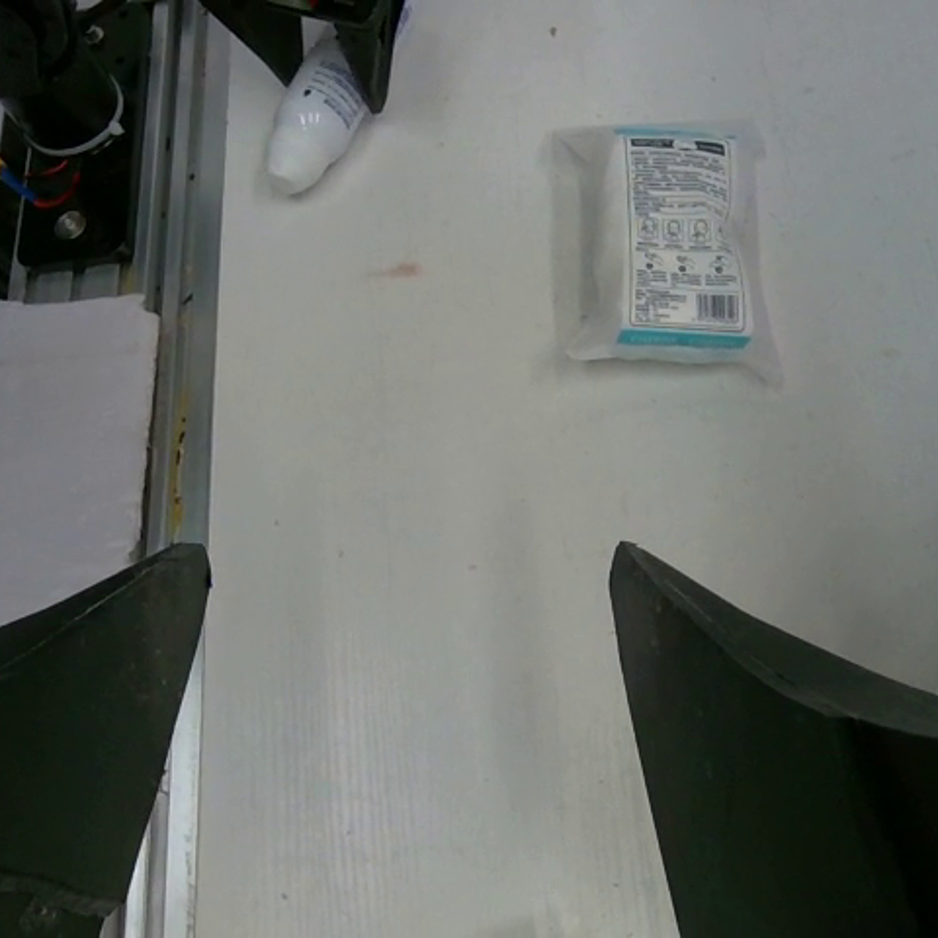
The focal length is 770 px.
Question: How far does the white bottle near (x=319, y=116) lie from the point of view of this shot? Roughly is fine.
Answer: 43cm.

Question: What side-to-side motion aligns the claw with the white bottle near (x=319, y=116)? Roughly is fine.
Answer: Left: 7cm.

